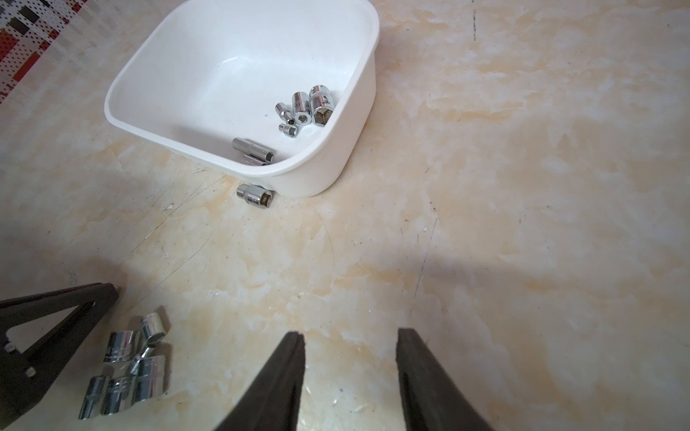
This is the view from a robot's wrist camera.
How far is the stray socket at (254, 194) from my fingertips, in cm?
roughly 15.8 centimeters
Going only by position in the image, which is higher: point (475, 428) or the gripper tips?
the gripper tips
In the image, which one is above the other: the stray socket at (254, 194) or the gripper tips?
the stray socket at (254, 194)
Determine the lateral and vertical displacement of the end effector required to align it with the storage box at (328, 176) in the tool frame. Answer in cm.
1.5 centimeters left / 2.7 centimeters up
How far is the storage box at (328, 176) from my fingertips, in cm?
roughly 12.5 centimeters
